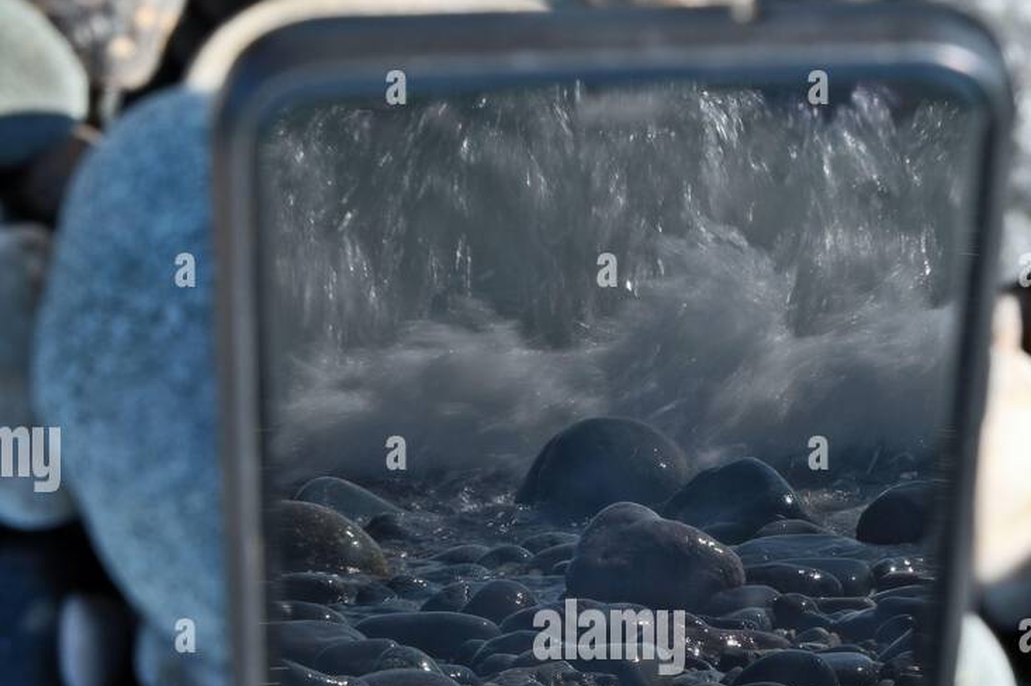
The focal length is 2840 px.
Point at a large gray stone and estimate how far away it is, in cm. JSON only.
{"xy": [139, 361], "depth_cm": 32.1}
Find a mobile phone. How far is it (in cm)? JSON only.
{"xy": [601, 558], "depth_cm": 29.1}
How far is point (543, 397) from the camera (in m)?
0.28
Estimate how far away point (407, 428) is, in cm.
28.0
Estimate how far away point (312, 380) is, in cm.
27.6
